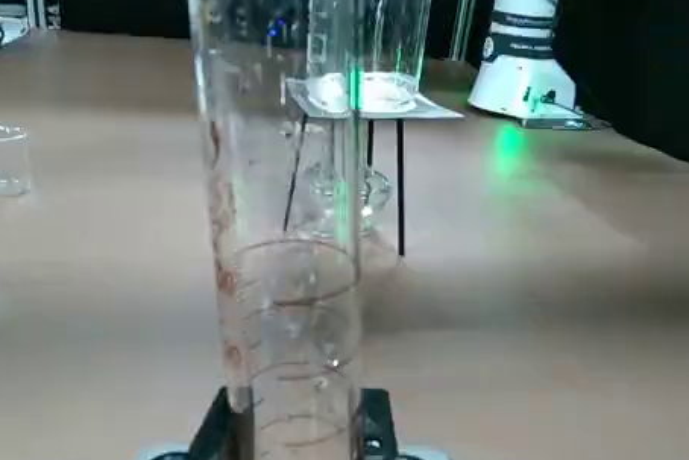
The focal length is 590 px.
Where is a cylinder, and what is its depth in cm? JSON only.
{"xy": [270, 6], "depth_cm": 10.4}
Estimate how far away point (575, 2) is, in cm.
120.5
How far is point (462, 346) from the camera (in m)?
0.415
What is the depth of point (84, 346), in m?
0.373
